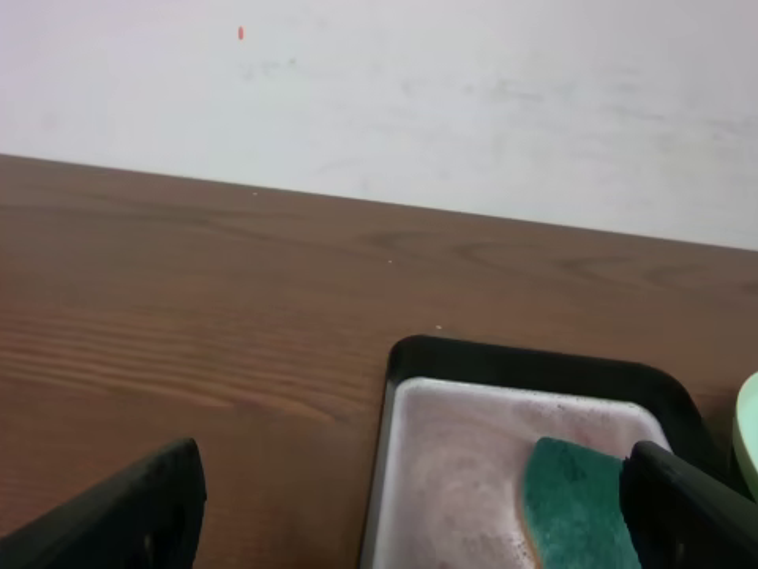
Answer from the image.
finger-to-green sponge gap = 0.18 m
